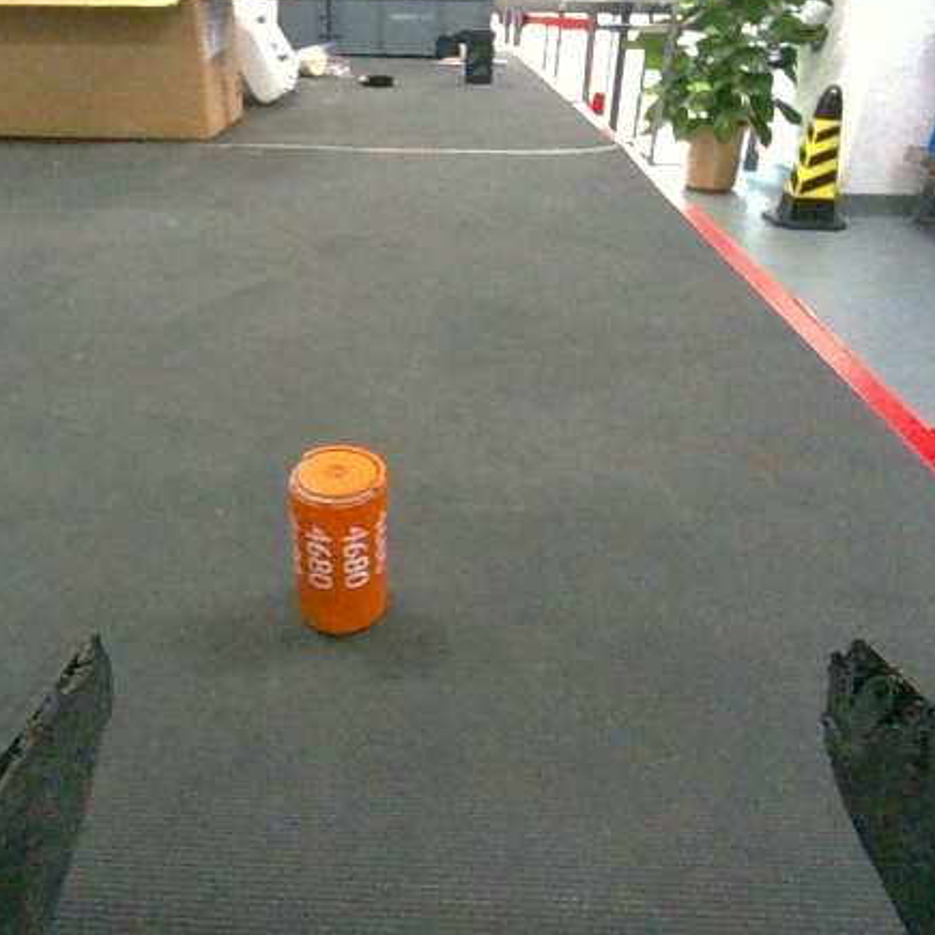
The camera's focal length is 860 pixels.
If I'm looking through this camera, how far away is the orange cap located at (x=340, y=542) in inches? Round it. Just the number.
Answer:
15
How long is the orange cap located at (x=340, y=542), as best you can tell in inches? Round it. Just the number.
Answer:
4
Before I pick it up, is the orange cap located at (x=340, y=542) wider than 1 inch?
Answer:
Yes
